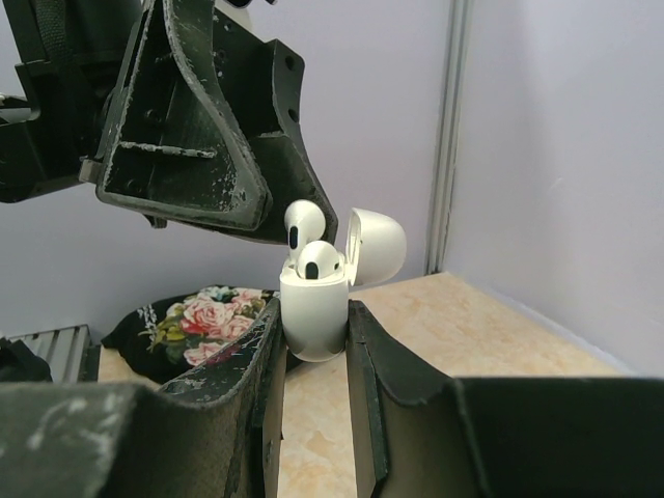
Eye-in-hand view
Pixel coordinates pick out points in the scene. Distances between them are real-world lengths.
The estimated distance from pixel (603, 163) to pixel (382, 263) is 62.8 centimetres.
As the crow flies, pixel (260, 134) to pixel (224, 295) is 54.1 centimetres.
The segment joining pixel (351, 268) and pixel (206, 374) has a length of 5.8 centimetres.
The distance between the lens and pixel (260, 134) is 18.5 centimetres.
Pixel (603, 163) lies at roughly 59.7 centimetres from the camera.
